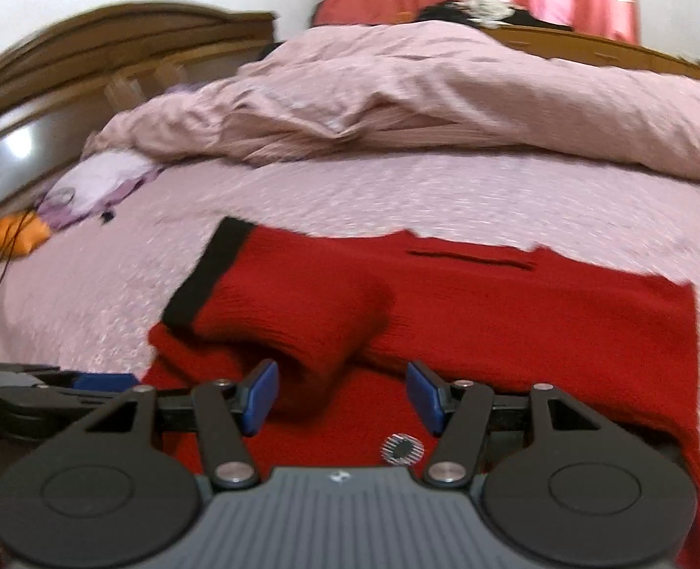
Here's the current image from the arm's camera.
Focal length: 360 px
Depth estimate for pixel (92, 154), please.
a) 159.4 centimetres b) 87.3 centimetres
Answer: b)
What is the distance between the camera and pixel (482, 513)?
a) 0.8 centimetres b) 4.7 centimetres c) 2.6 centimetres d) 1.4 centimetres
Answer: b)
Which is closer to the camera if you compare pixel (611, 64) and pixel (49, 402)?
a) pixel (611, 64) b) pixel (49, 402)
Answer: b)
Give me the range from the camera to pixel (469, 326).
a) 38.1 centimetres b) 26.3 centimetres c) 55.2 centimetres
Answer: b)
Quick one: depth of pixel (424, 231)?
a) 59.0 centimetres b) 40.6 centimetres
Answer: b)
